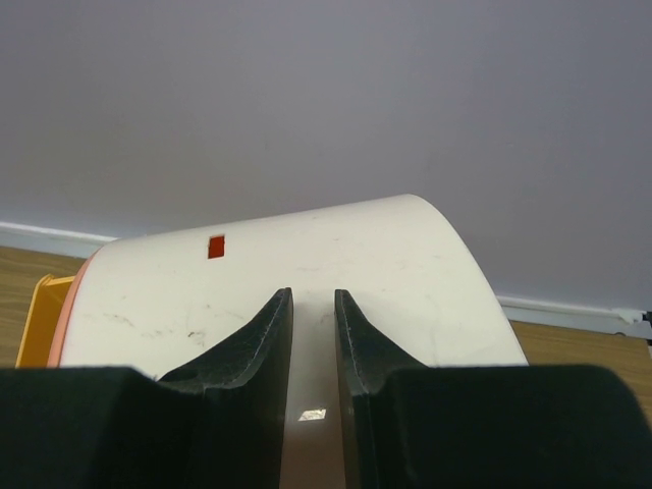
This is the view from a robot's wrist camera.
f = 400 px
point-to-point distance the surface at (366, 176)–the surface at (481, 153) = 3.7 inches
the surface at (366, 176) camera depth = 13.4 inches
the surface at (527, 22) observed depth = 9.0 inches
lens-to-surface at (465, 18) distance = 9.1 inches
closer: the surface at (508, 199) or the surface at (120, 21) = the surface at (120, 21)
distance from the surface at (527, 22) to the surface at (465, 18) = 1.4 inches
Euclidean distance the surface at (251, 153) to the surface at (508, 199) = 8.7 inches
